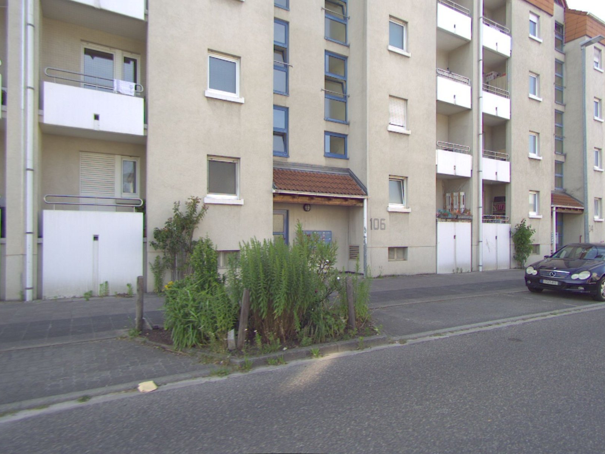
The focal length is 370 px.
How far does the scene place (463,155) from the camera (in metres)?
15.8

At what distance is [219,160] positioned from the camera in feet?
33.5

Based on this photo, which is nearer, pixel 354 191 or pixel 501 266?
pixel 354 191

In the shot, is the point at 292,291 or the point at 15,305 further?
the point at 15,305

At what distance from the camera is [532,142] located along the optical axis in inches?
745

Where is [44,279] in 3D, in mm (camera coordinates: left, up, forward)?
(5648, -1104, 7934)

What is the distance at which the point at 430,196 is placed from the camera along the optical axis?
48.0 ft

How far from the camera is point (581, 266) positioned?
378 inches

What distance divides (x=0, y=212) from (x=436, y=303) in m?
9.81

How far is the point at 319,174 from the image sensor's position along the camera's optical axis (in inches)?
502

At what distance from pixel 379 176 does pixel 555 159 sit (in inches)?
583

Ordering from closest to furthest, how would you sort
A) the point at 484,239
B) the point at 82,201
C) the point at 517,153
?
the point at 82,201 < the point at 484,239 < the point at 517,153

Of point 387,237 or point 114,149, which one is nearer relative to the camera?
point 114,149

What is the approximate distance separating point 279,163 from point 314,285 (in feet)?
24.5

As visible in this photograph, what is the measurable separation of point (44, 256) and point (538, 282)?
12.2 m

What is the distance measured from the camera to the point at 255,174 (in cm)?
1070

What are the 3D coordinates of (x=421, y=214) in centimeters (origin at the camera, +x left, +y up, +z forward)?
(-452, 46, 1437)

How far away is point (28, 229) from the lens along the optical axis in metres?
7.81

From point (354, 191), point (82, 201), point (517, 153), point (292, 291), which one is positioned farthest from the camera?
point (517, 153)

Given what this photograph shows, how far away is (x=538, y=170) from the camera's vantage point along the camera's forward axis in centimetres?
1894

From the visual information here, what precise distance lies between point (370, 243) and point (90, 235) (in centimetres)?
856

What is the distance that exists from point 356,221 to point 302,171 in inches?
101

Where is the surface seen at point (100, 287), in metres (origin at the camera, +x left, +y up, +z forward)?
(4.71, -1.35, 8.52)
